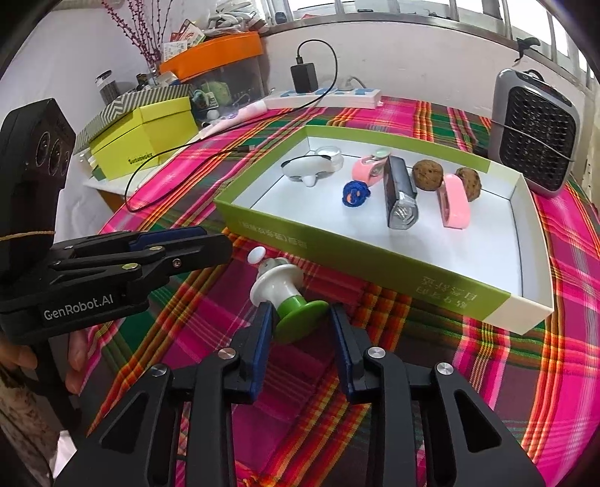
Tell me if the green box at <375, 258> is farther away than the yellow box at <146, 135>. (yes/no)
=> no
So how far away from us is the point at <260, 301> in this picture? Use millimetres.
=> 123 millimetres
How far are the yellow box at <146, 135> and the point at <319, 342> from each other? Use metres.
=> 0.443 metres
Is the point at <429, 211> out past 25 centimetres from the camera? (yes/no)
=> no
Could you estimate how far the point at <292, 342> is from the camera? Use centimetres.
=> 12.5 centimetres
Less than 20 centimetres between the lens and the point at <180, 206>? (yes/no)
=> no
